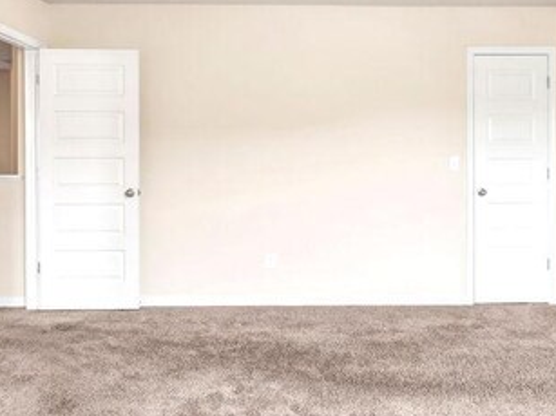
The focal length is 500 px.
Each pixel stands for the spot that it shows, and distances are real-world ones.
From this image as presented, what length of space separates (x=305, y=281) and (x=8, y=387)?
6.95ft

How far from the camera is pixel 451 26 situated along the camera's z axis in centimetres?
384

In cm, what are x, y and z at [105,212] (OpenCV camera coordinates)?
(-132, 2, 399)

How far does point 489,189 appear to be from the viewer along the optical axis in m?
3.90

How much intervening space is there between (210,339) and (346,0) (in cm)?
268

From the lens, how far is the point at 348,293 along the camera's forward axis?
404 centimetres

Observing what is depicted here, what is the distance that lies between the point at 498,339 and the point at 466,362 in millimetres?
502

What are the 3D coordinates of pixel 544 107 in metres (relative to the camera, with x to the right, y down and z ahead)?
(2.17, -0.82, 3.82)

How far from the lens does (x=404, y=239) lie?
3.99m

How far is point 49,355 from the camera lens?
3.14 metres

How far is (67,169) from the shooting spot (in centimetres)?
398

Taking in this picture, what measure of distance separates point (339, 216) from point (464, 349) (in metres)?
1.42

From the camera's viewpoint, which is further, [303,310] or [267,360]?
[303,310]

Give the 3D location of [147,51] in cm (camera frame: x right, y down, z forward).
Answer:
(-103, -127, 400)

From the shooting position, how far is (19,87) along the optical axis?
4081 millimetres

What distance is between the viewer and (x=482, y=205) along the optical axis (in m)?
3.91

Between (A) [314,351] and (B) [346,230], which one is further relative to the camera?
(B) [346,230]

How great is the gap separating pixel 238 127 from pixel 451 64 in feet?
5.94

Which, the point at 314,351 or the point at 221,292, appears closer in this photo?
the point at 314,351

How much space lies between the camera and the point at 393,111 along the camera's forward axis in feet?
12.9

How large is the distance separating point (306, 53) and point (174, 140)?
1.28 metres
